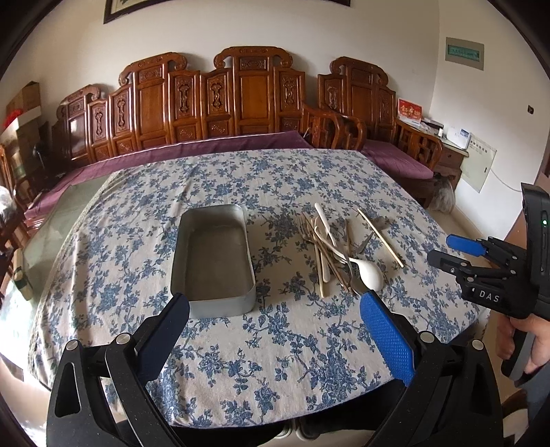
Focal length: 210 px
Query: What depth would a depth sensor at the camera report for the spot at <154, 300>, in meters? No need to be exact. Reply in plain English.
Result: 0.30 m from the camera.
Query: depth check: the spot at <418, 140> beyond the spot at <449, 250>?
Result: Yep
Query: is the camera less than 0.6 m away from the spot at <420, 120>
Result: Nope
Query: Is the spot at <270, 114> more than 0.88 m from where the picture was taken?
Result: Yep
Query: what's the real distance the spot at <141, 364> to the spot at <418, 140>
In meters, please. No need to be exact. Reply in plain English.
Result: Somewhere around 1.72 m.
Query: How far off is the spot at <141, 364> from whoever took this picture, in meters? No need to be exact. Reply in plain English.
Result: Looks like 0.06 m.
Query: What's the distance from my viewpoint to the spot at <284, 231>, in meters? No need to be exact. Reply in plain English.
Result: Looks like 0.44 m.
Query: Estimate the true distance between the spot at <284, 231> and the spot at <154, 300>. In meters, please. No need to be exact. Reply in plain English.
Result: roughly 0.29 m
